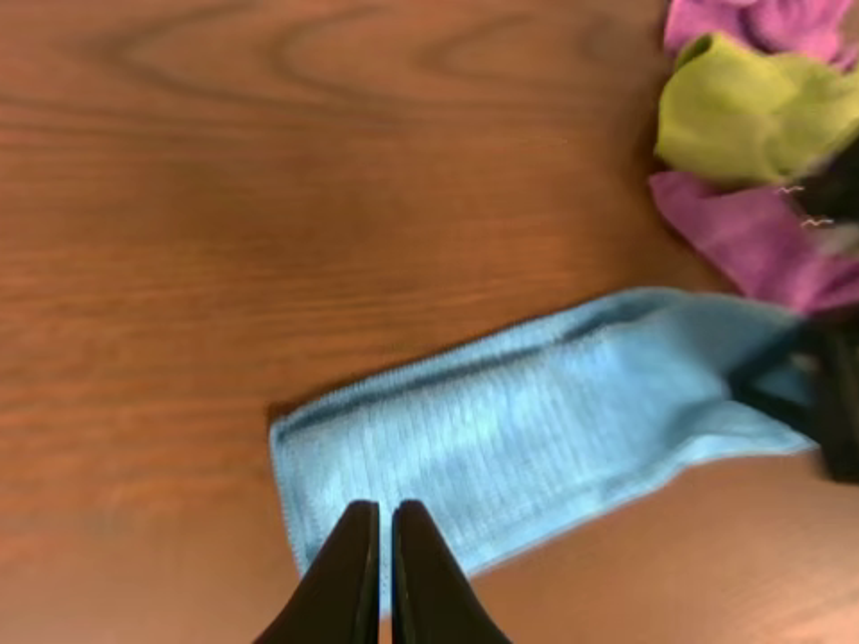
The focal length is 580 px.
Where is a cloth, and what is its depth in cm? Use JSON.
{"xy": [527, 430], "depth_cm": 33.5}
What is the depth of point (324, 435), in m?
0.298
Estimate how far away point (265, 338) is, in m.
0.305
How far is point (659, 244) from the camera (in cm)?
41.4
